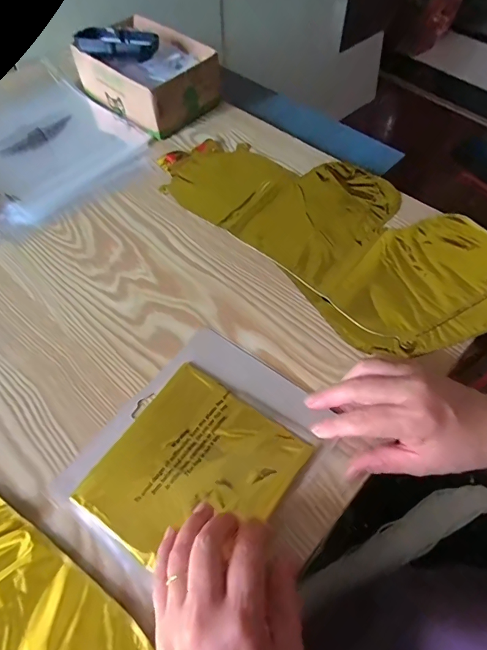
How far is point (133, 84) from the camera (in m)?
0.56
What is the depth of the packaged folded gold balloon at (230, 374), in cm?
33.7
